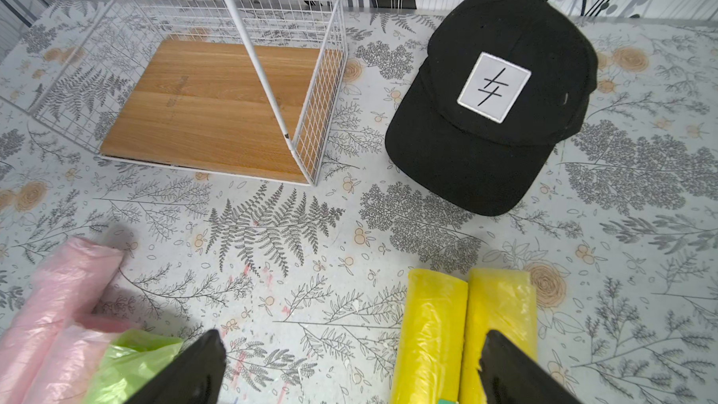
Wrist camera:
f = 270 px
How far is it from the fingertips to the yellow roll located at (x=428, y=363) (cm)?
13.7

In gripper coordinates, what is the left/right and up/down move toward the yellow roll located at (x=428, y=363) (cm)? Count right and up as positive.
5.6, -10.8

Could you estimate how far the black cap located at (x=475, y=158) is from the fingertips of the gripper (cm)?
23.8

